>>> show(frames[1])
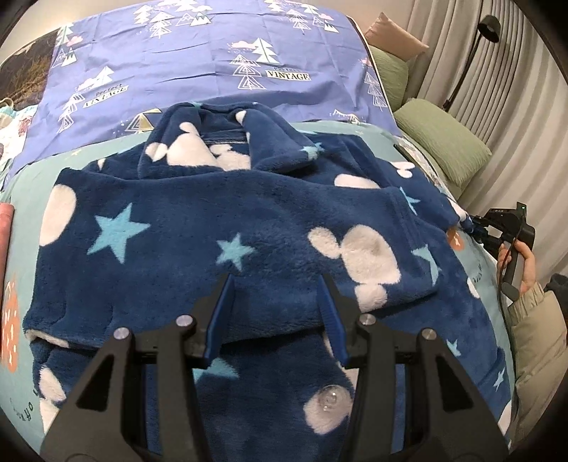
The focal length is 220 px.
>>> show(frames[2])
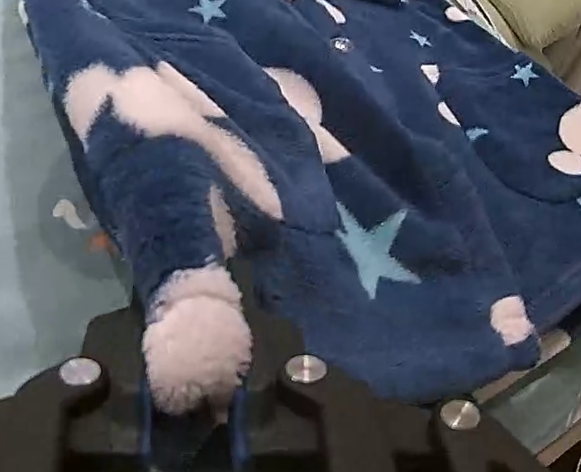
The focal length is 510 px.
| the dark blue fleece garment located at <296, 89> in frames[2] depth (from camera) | 267 mm. |
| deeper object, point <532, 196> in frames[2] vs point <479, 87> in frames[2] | Point <479, 87> in frames[2]. |
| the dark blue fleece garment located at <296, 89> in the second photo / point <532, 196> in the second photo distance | 159 mm. |
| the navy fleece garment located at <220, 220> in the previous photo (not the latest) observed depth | 154 mm. |
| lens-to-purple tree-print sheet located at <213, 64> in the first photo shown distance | 515 mm. |
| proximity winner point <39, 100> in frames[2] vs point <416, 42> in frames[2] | Point <39, 100> in frames[2]. |
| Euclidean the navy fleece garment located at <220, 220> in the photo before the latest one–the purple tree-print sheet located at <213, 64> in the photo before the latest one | 622 mm. |
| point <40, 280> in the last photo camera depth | 170 mm. |
